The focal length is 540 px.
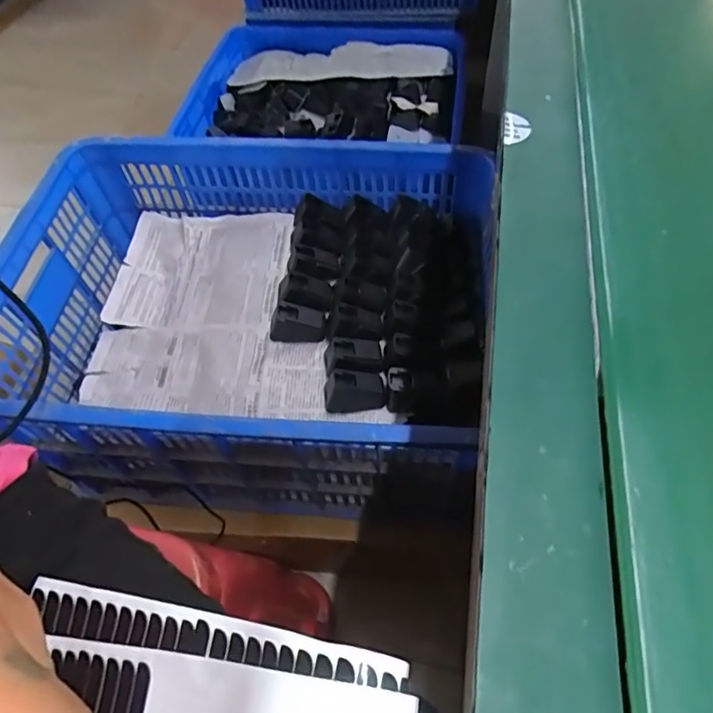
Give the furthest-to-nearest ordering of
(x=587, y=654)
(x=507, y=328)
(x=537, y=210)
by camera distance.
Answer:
(x=537, y=210)
(x=507, y=328)
(x=587, y=654)

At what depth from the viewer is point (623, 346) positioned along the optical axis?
6.337 ft

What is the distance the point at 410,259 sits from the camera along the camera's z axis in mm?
668

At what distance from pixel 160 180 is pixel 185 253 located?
12.0cm

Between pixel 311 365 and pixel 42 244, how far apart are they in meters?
0.388

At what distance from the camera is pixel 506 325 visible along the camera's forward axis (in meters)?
0.312

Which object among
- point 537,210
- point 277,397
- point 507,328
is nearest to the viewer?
point 507,328

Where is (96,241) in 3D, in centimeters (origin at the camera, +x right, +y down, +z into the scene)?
(-38.5, -17.1, 79.7)

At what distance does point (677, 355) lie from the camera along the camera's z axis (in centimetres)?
181.7

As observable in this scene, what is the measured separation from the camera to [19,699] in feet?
0.436

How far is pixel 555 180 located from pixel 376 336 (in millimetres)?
320

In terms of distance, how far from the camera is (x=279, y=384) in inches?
25.14

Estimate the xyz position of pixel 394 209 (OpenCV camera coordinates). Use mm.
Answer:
(51, -201, 721)

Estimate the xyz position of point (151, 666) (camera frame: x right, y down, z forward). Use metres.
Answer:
(-0.090, 0.137, 0.247)

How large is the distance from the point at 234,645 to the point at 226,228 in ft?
2.079

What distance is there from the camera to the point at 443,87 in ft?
3.766

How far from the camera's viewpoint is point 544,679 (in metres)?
0.201

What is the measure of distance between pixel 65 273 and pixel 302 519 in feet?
1.510

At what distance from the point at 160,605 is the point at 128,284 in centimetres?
56.3

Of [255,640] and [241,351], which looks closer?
[255,640]

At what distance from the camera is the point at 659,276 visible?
5.586ft

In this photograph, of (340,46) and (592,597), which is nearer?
(592,597)

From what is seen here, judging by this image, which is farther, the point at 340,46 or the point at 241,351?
the point at 340,46
